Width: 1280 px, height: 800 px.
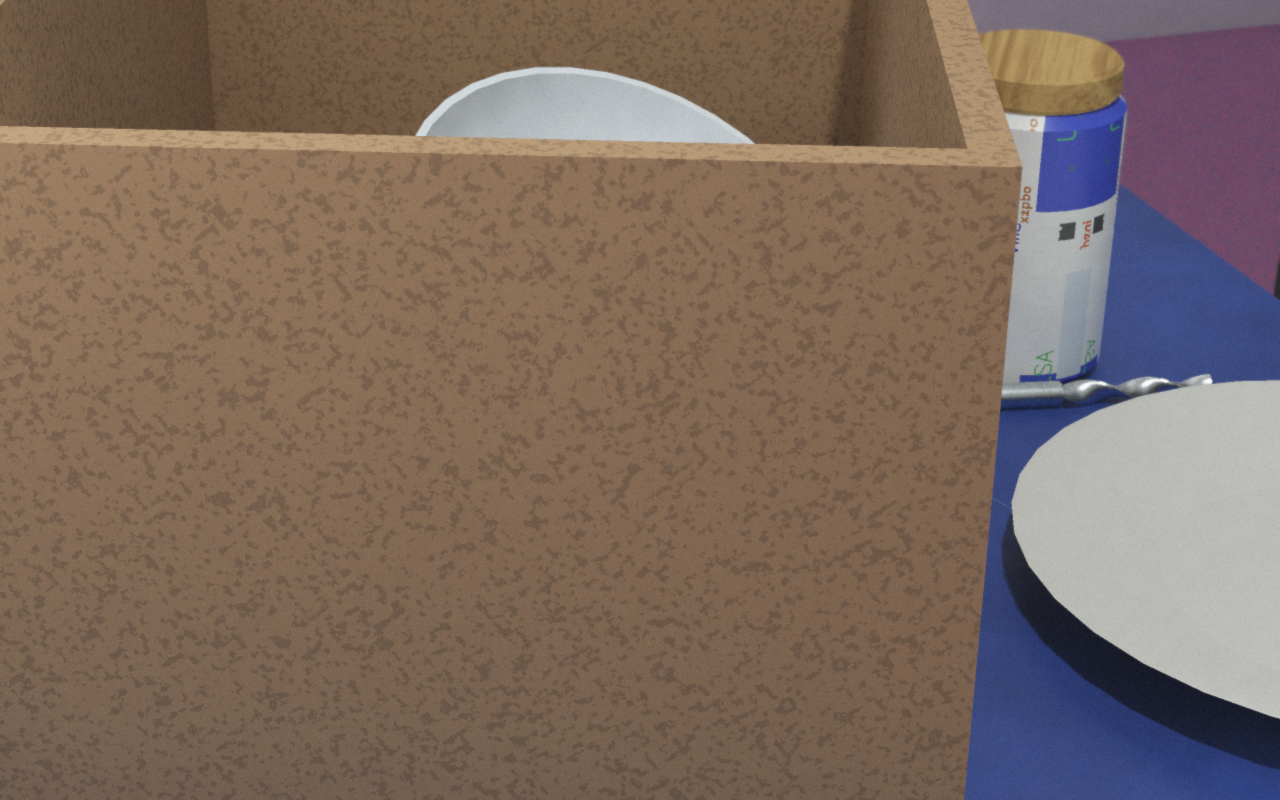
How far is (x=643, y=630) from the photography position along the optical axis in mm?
624

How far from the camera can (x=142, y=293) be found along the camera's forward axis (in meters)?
0.584

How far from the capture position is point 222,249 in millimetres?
578

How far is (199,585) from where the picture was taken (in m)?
0.622

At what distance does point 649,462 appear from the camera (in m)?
0.601

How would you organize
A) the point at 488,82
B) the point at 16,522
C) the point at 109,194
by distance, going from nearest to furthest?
the point at 109,194 < the point at 16,522 < the point at 488,82

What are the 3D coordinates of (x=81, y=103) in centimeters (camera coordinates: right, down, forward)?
(-18.7, -10.0, 76.4)

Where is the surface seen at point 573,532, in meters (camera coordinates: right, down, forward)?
(-0.018, 0.036, 0.611)

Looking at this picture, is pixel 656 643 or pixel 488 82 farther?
pixel 488 82

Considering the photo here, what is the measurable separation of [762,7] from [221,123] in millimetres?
236

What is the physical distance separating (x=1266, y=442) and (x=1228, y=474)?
0.089ft

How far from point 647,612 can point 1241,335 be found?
47.3cm

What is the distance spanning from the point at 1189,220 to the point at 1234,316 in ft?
8.740

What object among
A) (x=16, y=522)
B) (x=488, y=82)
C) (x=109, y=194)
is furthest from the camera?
(x=488, y=82)

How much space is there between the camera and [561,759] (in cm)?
64.4

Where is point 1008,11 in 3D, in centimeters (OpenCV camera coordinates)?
(70.3, -74.2, 434.6)

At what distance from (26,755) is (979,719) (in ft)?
0.973

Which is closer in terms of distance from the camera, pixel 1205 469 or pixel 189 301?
pixel 189 301

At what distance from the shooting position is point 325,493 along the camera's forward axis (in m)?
0.608

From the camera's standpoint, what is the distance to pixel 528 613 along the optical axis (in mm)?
623

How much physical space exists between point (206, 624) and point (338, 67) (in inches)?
15.34

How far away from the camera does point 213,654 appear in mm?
632

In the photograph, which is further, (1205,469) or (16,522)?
(1205,469)
